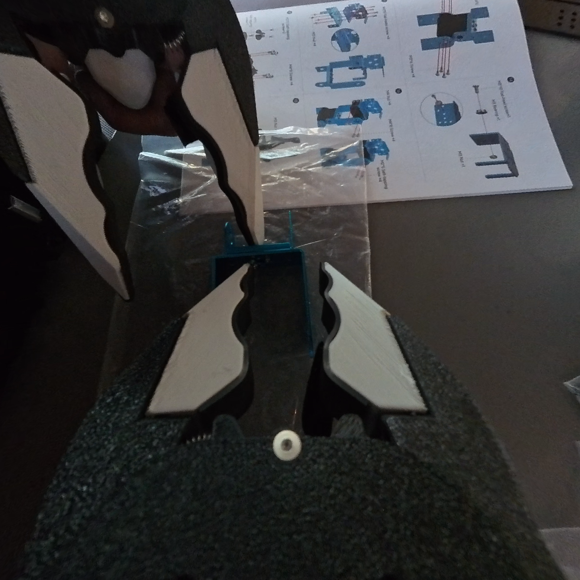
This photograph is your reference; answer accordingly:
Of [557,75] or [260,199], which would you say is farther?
[557,75]

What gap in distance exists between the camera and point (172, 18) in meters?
0.097

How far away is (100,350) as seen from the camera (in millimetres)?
163

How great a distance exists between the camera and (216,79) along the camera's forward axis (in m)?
0.112

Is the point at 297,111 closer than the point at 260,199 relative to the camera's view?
No

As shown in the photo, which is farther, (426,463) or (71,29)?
(71,29)

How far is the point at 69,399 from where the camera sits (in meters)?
0.156

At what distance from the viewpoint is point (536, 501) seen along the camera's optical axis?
132mm

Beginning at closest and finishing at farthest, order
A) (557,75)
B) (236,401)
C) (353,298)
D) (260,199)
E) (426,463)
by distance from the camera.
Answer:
(426,463)
(236,401)
(353,298)
(260,199)
(557,75)

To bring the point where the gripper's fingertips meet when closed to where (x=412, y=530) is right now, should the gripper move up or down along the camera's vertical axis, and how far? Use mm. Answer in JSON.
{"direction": "down", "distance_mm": 55}

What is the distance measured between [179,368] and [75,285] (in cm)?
16.0

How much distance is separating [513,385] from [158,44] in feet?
0.831

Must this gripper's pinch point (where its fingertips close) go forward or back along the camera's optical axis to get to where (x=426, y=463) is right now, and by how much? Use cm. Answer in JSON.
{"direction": "back", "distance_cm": 10.3}

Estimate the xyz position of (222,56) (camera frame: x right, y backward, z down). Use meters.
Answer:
(-0.030, -0.110, -0.106)

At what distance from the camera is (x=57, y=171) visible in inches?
3.91

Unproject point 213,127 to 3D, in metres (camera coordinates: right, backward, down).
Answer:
(-0.037, -0.118, -0.079)

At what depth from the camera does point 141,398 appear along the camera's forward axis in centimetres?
6.5

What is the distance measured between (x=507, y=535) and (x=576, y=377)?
0.167m

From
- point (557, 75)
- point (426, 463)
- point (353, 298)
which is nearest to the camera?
point (426, 463)

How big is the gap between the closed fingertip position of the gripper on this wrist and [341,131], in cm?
12.8

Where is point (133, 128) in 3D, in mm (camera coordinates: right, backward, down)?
(-95, -147, -98)

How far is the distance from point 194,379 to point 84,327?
0.490 ft

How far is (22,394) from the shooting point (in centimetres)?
15.8

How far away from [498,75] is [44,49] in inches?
11.87

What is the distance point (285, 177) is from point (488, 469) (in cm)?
19.2

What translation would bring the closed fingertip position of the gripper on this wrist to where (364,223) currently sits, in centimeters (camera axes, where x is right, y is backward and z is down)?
(5.5, -2.5, -3.4)

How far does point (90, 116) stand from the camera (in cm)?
9.9
